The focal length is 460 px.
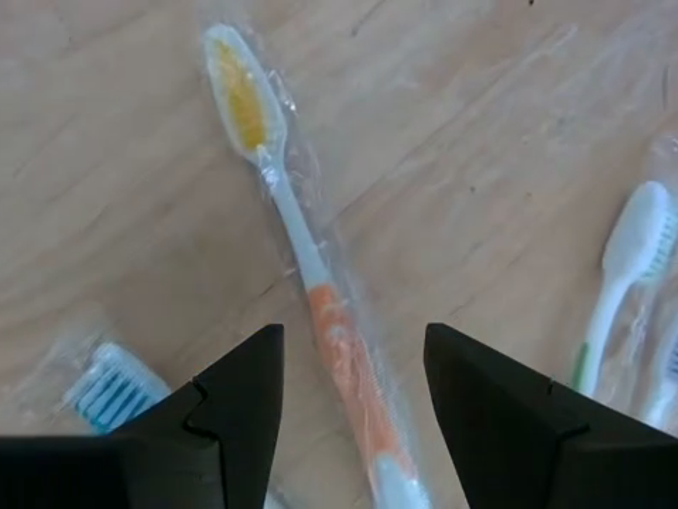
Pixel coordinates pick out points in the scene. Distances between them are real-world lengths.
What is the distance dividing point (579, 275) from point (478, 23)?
82 mm

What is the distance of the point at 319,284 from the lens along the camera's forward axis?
121mm

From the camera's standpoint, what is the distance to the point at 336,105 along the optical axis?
0.117 meters

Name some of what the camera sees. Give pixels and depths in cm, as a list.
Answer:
- orange-handled wrapped toothbrush (310, 276): 12.0 cm

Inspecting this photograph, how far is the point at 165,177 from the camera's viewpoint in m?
0.106

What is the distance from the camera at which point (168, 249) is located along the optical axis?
0.354 feet

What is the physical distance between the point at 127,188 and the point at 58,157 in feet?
0.052

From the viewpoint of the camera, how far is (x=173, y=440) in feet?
0.182

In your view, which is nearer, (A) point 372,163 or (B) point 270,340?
(B) point 270,340

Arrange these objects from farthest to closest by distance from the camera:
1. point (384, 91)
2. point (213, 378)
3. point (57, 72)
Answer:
point (384, 91)
point (57, 72)
point (213, 378)

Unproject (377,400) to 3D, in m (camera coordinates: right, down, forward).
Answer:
(0.011, 0.042, 0.131)

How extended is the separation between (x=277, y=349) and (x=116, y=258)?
0.046 metres

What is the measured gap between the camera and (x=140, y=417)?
2.47 inches

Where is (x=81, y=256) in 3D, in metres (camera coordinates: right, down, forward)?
(-0.060, 0.000, 0.102)

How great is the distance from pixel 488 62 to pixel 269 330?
94mm

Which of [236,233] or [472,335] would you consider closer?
[236,233]

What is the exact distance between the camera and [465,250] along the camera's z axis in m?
0.134

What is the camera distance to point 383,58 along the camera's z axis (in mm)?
120
